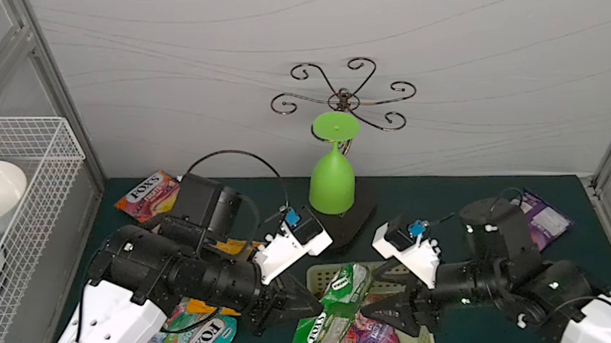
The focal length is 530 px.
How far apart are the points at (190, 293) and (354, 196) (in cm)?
52.1
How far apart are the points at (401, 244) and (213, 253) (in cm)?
21.6
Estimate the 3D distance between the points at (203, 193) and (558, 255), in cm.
88.2
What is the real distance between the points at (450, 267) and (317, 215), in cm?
35.3
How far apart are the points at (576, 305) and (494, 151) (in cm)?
74.9
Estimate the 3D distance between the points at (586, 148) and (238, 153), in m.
0.95
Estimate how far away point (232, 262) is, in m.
0.58
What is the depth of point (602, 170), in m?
1.25
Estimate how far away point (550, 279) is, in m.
0.56
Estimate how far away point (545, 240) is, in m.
1.12
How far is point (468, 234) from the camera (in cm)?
59.2
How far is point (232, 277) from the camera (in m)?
0.57
